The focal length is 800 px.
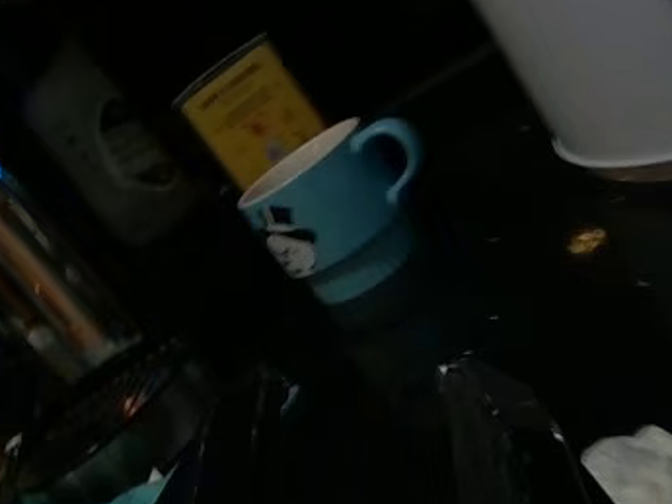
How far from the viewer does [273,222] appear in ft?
1.54

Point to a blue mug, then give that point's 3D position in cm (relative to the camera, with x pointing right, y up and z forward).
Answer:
(330, 209), at (-0.4, 2.4, 45.3)

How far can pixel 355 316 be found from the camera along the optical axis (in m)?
0.44

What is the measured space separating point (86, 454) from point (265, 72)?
27.1cm

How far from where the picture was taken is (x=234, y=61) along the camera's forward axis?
52.6 cm

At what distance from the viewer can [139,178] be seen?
1.735ft

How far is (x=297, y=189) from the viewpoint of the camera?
451 millimetres

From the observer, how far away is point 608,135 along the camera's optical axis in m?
0.36

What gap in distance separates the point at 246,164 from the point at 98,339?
0.16m

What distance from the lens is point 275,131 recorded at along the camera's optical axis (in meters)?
0.54

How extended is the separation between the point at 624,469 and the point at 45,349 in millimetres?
455

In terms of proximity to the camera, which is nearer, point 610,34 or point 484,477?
point 484,477

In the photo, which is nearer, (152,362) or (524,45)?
(524,45)

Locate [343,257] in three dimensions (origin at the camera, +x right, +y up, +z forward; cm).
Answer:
(0.4, -0.4, 46.3)

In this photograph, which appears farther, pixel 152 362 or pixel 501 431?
pixel 152 362

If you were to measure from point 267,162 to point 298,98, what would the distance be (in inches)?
1.97

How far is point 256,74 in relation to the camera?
0.53 metres

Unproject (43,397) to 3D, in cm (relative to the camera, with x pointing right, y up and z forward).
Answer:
(-21.4, -10.7, 55.8)
